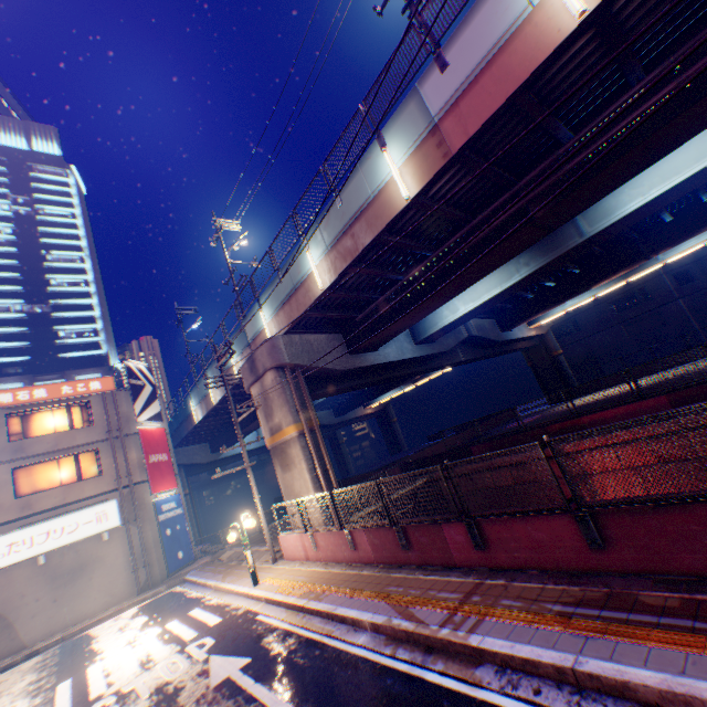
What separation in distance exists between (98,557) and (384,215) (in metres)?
22.5

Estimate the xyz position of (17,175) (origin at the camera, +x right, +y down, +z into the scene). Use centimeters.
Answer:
(-4844, -2569, 5091)

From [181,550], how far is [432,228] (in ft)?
78.0

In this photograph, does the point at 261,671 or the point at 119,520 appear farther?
the point at 119,520

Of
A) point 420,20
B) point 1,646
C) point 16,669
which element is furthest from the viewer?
point 1,646

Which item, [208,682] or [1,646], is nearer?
[208,682]

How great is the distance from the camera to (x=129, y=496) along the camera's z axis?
20.7 metres

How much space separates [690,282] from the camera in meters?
37.4

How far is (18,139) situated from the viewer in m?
53.0

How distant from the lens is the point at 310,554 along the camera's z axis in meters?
12.8

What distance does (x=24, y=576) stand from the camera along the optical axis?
17156 mm

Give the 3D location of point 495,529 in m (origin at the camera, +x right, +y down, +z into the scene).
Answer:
(2.86, 3.55, 7.11)

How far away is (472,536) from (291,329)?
12.2 metres

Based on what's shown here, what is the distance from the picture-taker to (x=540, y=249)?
16.1 meters

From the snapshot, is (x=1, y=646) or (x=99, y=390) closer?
(x=1, y=646)

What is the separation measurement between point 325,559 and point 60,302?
54.1m

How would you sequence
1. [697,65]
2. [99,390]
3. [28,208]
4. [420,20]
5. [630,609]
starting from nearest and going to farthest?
[630,609] → [697,65] → [420,20] → [99,390] → [28,208]

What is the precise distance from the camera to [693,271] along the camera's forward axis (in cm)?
3709

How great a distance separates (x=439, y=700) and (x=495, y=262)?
12745 millimetres

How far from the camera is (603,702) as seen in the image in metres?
3.86

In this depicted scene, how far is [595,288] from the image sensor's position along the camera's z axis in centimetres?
2870

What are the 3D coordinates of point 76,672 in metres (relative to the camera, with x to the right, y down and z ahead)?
(-8.75, 10.07, 11.17)

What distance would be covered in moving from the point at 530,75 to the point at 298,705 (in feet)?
42.1
